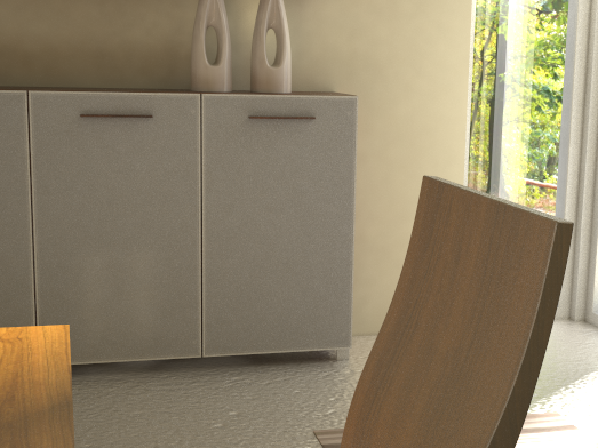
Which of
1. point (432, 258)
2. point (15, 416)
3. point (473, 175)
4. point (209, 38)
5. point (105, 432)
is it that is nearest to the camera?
point (15, 416)

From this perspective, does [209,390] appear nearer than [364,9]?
Yes

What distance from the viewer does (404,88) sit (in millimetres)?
4136

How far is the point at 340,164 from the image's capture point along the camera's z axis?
12.4ft

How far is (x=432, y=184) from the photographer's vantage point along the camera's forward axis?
3.94 ft

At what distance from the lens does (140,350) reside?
3717 mm

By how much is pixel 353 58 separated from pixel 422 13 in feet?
1.12

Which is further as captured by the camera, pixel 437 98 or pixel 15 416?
pixel 437 98

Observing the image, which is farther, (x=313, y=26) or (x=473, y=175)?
(x=473, y=175)

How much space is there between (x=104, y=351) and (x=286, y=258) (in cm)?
74

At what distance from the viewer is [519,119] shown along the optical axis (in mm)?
4399

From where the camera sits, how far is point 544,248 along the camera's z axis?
910mm

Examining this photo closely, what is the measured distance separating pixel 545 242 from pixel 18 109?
2859 millimetres

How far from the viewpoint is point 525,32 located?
4.34m

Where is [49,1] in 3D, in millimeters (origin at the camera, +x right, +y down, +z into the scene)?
(-902, -807, 3784)

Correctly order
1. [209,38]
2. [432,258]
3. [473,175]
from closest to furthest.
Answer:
[432,258]
[209,38]
[473,175]

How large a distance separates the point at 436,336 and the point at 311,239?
270 centimetres

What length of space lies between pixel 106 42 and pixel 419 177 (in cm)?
135

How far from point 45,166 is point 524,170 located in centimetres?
207

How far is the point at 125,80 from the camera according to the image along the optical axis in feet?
12.8

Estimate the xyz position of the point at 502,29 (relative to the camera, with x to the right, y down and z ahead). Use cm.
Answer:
(87, -83, 431)

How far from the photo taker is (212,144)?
365 centimetres

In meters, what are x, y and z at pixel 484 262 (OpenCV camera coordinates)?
(0.19, 0.04, 1.03)
